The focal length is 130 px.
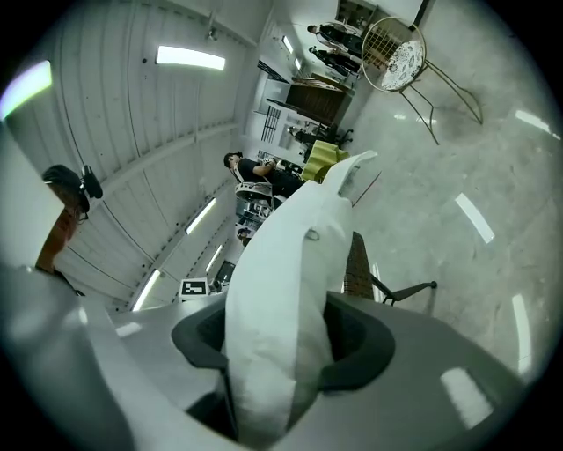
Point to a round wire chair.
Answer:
(392, 55)

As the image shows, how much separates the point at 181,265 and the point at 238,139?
403.0 centimetres

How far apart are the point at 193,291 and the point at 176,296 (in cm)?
492.7

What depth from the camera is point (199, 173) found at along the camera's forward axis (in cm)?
272.2

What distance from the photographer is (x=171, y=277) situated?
2916mm

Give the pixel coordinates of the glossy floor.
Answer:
[475,175]

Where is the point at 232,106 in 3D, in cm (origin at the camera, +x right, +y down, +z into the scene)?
(-120.7, -302.0, 255.3)

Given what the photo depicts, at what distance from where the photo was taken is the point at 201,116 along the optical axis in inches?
75.43

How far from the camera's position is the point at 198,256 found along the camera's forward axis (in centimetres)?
421.8

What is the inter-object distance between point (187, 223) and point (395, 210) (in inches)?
153.49

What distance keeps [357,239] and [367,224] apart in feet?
3.524

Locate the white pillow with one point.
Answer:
(289,256)

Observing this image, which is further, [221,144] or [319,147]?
[221,144]

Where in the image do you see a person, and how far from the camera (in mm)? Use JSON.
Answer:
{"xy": [259, 172], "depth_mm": 1305}

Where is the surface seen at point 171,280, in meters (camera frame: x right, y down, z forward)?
(-3.070, 1.518, 2.945)

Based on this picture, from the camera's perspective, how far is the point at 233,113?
2754mm

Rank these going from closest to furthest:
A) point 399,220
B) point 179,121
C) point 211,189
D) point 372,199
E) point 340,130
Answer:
point 399,220, point 372,199, point 179,121, point 340,130, point 211,189

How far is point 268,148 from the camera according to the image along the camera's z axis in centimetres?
337.6

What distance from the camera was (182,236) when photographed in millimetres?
2710

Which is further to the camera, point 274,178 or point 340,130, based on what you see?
point 340,130

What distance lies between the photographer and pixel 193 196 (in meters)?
2.862
